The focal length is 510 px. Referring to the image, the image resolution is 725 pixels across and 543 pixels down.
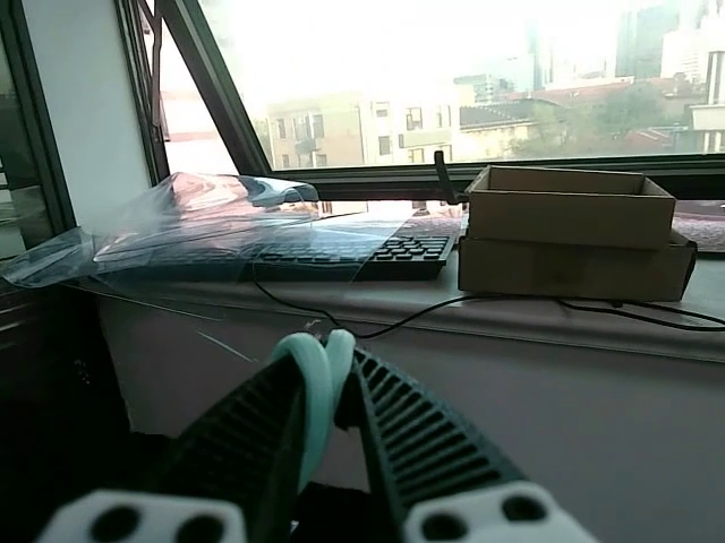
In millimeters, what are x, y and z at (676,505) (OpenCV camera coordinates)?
(294, 222, 474)

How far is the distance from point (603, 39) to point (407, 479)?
0.718 m

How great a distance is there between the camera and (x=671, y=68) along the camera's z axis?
640 millimetres

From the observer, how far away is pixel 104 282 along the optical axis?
633mm

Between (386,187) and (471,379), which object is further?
(386,187)

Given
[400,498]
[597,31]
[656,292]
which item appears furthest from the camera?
[597,31]

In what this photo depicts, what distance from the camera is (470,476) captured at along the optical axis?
0.280 ft

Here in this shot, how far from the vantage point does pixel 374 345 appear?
526 mm

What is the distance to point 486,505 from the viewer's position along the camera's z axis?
77 mm

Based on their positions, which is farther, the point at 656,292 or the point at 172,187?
the point at 172,187

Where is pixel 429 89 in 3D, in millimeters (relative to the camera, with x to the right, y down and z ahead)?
(102, -255, 746)

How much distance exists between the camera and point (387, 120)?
78.3 cm

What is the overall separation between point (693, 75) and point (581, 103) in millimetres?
131

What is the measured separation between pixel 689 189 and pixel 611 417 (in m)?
0.380

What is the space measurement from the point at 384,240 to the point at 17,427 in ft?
1.724

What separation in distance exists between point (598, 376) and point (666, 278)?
0.347 ft

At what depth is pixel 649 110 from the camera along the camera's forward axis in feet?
2.189

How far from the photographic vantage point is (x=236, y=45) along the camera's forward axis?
31.89 inches

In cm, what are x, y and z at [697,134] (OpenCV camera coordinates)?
(43.4, -16.9, 66.1)

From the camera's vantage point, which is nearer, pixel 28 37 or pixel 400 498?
pixel 400 498

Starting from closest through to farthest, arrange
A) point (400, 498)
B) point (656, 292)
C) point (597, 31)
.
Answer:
point (400, 498)
point (656, 292)
point (597, 31)

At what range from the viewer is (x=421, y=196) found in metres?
0.812
